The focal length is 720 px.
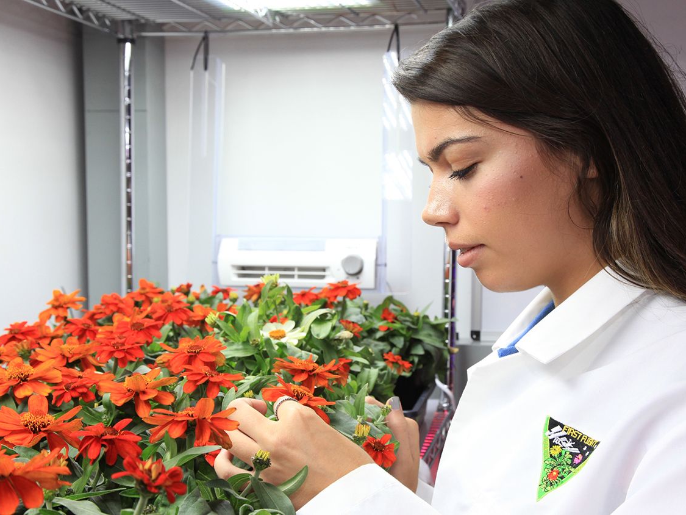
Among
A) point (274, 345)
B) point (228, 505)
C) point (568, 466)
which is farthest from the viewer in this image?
point (274, 345)

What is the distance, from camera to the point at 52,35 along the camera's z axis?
200cm

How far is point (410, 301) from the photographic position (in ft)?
6.67

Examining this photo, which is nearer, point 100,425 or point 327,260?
point 100,425

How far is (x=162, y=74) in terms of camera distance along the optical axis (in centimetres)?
209

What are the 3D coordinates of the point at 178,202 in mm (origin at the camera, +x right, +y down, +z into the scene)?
(-492, -165, 2156)

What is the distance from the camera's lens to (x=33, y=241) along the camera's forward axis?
1.94 m

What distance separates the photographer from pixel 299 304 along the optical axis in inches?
50.2

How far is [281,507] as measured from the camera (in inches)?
22.4

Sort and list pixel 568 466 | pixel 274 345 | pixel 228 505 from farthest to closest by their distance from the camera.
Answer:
pixel 274 345, pixel 568 466, pixel 228 505

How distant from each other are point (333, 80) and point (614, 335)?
1.48 metres

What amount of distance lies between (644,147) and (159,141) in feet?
5.35

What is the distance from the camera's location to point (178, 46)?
2.09 m

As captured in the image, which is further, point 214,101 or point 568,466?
point 214,101

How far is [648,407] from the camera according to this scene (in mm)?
590

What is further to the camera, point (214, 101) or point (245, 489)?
point (214, 101)

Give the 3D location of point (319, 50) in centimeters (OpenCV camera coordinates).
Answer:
(-7, -58, 203)

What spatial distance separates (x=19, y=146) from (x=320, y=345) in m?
1.25

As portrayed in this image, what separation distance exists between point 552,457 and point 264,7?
133cm

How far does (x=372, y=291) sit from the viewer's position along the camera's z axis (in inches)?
74.6

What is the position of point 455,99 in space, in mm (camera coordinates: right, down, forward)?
(109, -153, 704)

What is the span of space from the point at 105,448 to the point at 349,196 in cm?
155

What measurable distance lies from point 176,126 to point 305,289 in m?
0.64
